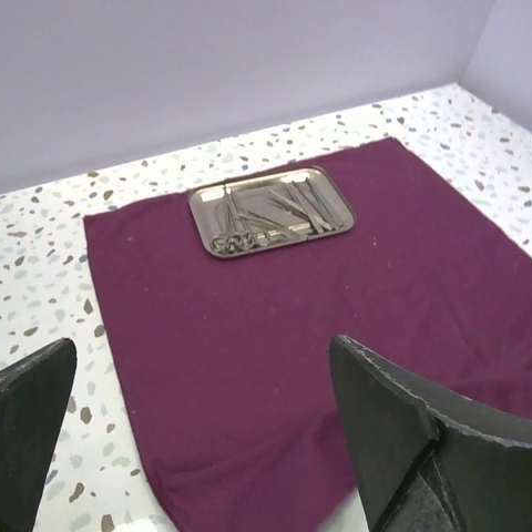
what is distance of the cloth seen at <221, 343> to the camera
Give it in centimeters. ~55 centimeters
Tell me the distance between the camera and the tray seen at <253, 215>. Give it in centimeters. ~69 centimeters
From end to end, how long is the tray seen at <253, 215>, in centimeters? ~25 centimeters
How far does the cloth seen at <221, 343> sit from the tray seen at <253, 215>, in centimeters? ~24 centimeters
